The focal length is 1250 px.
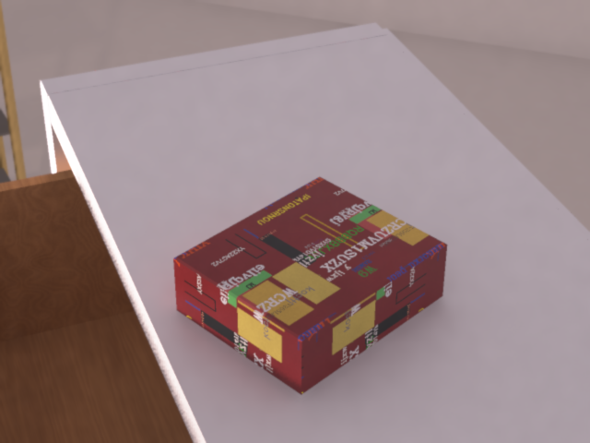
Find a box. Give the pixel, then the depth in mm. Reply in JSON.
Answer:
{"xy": [310, 281], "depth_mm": 486}

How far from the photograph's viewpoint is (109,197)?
0.584m

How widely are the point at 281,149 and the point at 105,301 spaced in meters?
0.172

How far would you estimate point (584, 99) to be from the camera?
148.35 inches

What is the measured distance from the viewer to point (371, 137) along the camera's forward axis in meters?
0.628

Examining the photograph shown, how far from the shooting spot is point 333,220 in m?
0.520

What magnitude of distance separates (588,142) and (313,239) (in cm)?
317.3

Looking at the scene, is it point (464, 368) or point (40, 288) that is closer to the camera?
point (464, 368)

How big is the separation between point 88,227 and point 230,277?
0.749ft

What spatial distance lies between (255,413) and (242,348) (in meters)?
0.033

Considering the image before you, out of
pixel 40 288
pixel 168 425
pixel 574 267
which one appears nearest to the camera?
pixel 574 267

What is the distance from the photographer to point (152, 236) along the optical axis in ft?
1.832

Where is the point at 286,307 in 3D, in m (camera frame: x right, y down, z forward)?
(-0.003, 0.033, 0.472)

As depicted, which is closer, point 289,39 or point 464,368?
point 464,368

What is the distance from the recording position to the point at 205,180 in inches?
23.47

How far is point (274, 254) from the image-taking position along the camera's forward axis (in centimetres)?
50.0

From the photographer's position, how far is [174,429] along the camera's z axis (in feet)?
2.166

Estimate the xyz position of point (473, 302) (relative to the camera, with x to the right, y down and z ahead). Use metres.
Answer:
(0.074, 0.034, 0.521)
